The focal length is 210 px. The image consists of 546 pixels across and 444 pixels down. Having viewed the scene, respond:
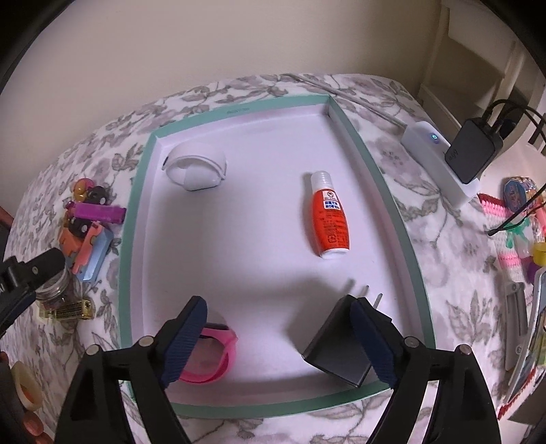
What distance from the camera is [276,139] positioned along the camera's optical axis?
8.51 inches

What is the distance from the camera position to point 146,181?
0.636 ft

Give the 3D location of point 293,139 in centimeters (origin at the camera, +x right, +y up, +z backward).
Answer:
(1.9, 11.2, -21.5)

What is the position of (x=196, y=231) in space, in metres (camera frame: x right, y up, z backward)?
(-0.072, 0.009, -0.179)

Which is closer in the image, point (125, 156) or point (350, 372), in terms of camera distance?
point (350, 372)

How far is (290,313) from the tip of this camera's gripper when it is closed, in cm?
2.7

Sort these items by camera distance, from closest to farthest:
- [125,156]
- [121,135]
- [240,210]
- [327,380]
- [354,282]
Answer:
1. [327,380]
2. [354,282]
3. [240,210]
4. [125,156]
5. [121,135]

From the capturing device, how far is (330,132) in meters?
0.22

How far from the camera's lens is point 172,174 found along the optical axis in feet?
0.58

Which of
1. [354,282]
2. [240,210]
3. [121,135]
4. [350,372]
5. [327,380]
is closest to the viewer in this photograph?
[350,372]

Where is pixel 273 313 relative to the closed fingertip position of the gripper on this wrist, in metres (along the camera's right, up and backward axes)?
(-0.004, -0.017, -0.020)

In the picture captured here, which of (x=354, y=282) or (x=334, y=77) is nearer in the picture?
(x=354, y=282)

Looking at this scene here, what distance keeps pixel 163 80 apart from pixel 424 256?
0.51m

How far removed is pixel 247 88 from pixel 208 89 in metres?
0.08

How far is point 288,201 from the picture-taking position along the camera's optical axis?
0.603ft

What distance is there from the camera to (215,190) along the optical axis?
194 millimetres

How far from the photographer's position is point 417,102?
10.09 inches

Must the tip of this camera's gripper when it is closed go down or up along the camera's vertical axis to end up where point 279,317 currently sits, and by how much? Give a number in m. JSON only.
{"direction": "down", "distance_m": 0.020}

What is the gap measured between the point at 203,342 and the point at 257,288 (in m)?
0.06

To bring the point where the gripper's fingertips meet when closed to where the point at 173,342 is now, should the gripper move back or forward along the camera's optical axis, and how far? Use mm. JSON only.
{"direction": "back", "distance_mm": 59}

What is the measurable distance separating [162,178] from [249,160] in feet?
0.34

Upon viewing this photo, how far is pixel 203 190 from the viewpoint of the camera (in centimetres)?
19.6

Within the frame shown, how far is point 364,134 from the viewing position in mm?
218

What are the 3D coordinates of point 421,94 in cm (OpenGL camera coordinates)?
(32.7, 33.0, -30.0)

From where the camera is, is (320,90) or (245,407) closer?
(245,407)

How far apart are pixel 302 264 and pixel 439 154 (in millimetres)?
202
